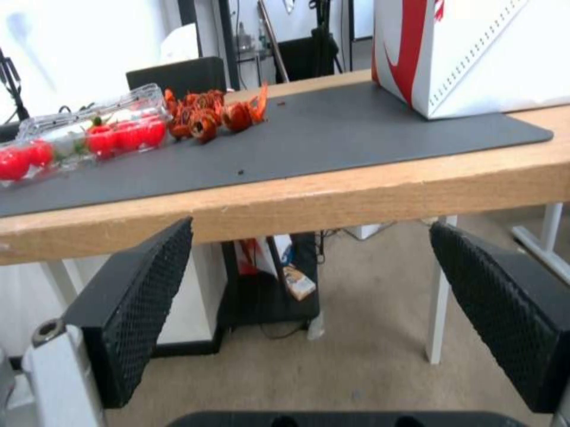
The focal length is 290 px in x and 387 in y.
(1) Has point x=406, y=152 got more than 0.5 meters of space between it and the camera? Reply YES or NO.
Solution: NO
